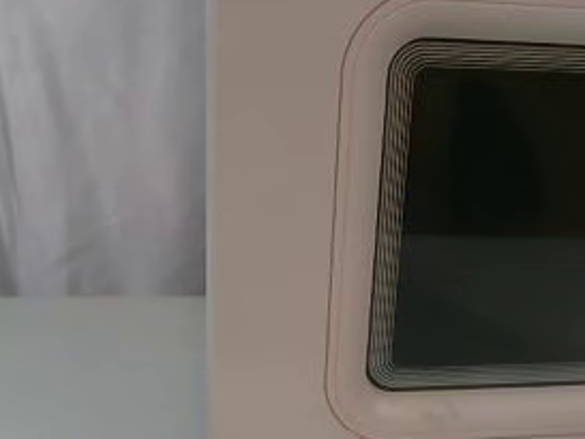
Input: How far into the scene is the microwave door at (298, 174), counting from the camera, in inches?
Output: The microwave door at (298, 174) sits about 10.4 inches away.
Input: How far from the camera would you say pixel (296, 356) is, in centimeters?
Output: 28.7 centimeters, roughly.
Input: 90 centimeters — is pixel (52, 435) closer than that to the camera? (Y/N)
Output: Y
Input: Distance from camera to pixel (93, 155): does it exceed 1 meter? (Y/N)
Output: N
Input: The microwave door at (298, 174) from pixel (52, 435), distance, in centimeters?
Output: About 20.9 centimeters, straight-line.
